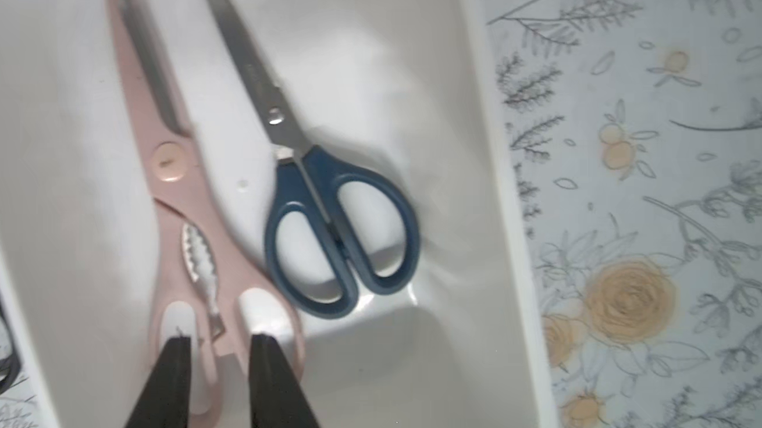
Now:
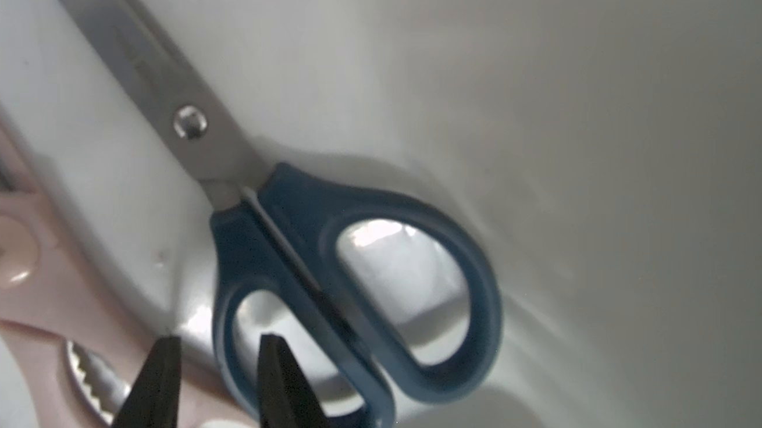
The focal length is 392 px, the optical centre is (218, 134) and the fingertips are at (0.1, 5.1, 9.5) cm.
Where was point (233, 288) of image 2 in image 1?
[280, 207]
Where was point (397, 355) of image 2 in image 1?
[364, 258]
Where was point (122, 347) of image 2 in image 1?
[216, 232]
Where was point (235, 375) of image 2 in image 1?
[274, 262]
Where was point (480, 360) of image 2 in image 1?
[406, 273]
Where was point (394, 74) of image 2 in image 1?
[380, 107]
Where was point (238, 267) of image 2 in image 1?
[287, 193]
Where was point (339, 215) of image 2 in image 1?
[342, 176]
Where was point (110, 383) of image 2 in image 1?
[201, 256]
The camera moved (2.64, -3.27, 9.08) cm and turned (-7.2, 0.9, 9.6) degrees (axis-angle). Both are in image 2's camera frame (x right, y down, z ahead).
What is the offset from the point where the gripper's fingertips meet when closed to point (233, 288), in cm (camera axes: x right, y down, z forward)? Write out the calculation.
Same point in image 1: (280, 207)
Lens distortion: small
Without the rotation = (280, 207) rotated by (7.2, -0.9, -9.6) degrees = (280, 146)
Shift in y = 146 - 288 = -142 px
Pixels from centre = 146 - 134 = 12 px
Depth = (focal length · move down - pixels from centre · move ahead) / shift = (392 · (-3.27) - 12 · 9.08) / (-142) = (-1281.84 - 108.96) / (-142) = -1390.8 / (-142) = 9.8 cm
Right of the camera ≈ 0.4 cm
Down from the camera ≈ 3.6 cm
From the fingertips = (right, down, depth) - fingertips = (0.4, 3.6, 9.8) - (0.1, 5.1, 9.5) = (0.3, -1.5, 0.3) cm
Is that point where the fingertips would close? maybe
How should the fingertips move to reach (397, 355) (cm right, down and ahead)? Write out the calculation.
Same point in image 1: (364, 258)
Lens distortion: small
Without the rotation = (364, 258) rotated by (7.2, -0.9, -9.6) degrees = (367, 181)
Shift in y = 181 - 355 = -174 px
Pixels from centre = 181 - 134 = 47 px
Depth = (focal length · move down - pixels from centre · move ahead) / shift = (392 · (-3.27) - 47 · 9.08) / (-174) = (-1281.84 - 426.76) / (-174) = -1708.6 / (-174) = 9.8 cm
Right of the camera ≈ 4.5 cm
Down from the camera ≈ 5.2 cm
From the fingertips = (right, down, depth) - fingertips = (4.5, 5.2, 9.8) - (0.1, 5.1, 9.5) = (4.4, 0.1, 0.3) cm
Is that point where the fingertips would close? maybe
